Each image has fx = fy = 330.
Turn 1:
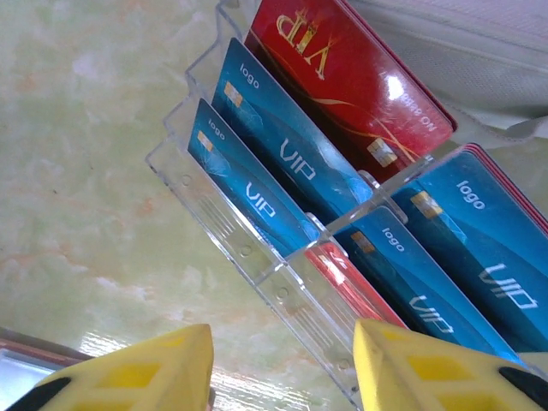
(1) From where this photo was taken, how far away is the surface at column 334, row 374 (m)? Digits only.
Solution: 0.219
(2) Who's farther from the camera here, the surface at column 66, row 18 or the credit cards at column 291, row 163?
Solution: surface at column 66, row 18
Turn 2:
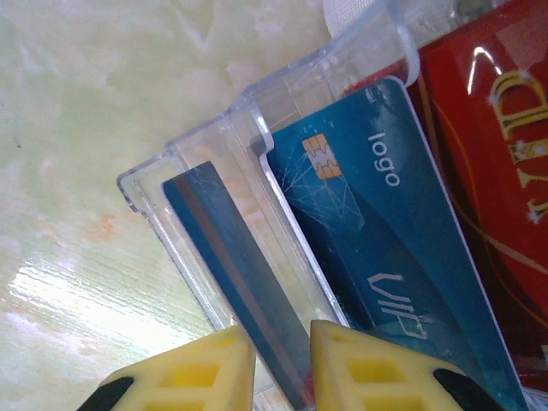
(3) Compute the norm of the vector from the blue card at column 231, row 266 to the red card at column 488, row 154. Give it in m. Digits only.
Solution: 0.059
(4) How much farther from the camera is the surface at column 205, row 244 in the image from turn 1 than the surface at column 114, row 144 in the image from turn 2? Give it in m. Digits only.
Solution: 0.083
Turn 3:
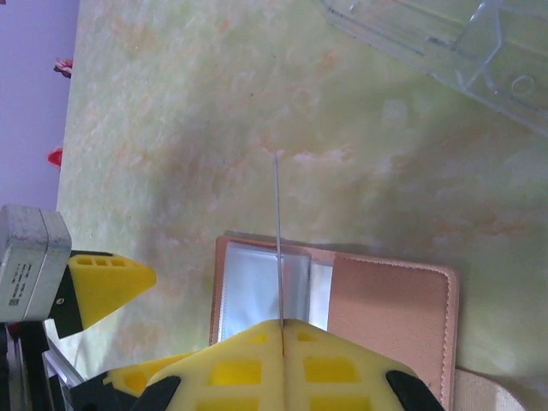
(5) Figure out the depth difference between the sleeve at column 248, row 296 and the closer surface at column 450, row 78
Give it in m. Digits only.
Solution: 0.062
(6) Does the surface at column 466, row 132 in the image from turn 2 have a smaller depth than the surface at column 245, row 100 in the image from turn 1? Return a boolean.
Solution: True
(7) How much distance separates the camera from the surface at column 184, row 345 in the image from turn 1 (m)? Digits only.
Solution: 0.076
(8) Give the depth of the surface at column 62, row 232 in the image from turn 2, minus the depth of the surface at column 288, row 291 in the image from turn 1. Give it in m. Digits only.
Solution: -0.077
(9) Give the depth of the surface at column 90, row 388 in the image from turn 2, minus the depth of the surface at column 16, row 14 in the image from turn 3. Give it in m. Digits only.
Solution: -0.429
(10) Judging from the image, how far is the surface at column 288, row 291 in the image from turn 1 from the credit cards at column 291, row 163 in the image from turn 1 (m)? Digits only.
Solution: 0.102
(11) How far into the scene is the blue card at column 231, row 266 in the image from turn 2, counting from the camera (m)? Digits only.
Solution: 0.079
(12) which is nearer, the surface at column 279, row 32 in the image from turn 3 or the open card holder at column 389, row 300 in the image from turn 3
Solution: open card holder at column 389, row 300 in the image from turn 3
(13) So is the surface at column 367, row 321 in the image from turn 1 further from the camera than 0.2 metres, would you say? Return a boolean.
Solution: False
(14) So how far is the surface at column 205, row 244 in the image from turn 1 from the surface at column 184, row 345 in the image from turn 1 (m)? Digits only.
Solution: 0.150
